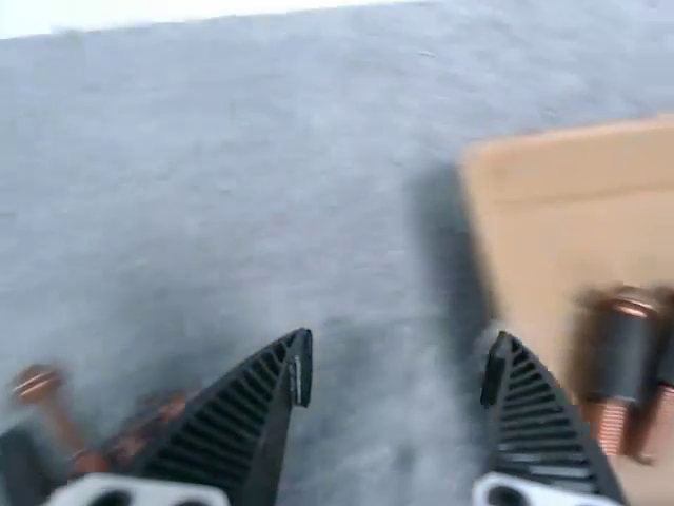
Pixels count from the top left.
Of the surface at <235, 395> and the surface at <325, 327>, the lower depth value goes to the surface at <235, 395>.
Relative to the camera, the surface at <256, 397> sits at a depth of 98 millimeters.
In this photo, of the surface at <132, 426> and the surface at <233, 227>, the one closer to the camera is the surface at <132, 426>.
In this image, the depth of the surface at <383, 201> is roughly 242 millimeters.
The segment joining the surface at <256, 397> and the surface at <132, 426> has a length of 121 millimeters.
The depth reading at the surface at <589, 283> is 204 millimeters.
